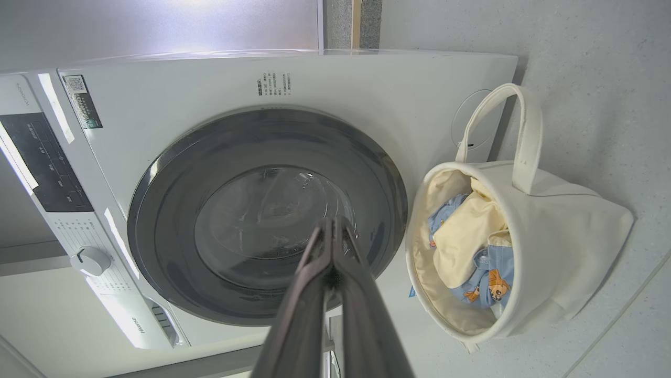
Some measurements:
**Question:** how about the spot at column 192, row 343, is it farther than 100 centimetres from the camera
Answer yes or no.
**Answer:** No.

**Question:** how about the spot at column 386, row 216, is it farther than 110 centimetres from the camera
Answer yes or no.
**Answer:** No.

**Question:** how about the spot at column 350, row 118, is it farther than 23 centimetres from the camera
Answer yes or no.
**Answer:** Yes.

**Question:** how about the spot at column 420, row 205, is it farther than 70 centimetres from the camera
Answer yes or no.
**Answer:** No.

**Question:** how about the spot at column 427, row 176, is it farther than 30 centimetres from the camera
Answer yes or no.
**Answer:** Yes.

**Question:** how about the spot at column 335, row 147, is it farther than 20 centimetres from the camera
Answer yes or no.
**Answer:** Yes.

